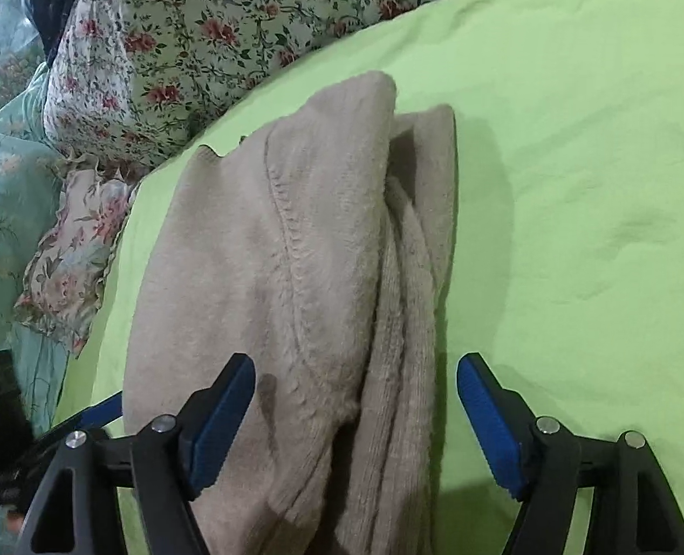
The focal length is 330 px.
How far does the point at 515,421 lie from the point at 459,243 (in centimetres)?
9.1

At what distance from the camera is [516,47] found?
6.13 inches

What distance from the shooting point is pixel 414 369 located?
0.118 m

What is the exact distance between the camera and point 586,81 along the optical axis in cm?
11.7

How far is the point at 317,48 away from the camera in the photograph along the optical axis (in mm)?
305

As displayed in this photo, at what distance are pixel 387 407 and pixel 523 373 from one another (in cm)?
5.2

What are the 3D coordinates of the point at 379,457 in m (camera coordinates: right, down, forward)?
(0.013, 0.064, 0.105)

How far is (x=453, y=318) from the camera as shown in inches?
5.29

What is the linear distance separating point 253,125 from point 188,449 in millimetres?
337

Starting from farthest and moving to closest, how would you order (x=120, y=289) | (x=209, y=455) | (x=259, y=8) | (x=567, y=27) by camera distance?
(x=120, y=289) > (x=259, y=8) > (x=567, y=27) > (x=209, y=455)

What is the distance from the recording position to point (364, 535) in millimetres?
94

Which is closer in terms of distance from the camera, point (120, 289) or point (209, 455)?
point (209, 455)

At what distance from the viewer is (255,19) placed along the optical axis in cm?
27.5

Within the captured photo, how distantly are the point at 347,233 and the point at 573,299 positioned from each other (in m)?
0.093

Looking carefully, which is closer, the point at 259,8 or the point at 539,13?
the point at 539,13

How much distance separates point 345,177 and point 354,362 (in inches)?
3.12

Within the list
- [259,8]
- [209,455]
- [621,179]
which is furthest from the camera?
[259,8]

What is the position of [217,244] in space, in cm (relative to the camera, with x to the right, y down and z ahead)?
(-7.3, -1.9, 18.5)

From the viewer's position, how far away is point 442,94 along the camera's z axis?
0.185m

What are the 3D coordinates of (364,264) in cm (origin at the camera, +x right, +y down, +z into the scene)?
(0.9, -0.5, 12.4)

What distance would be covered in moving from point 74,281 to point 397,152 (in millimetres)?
705

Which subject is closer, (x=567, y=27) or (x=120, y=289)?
(x=567, y=27)

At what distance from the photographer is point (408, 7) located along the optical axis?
24.1 cm
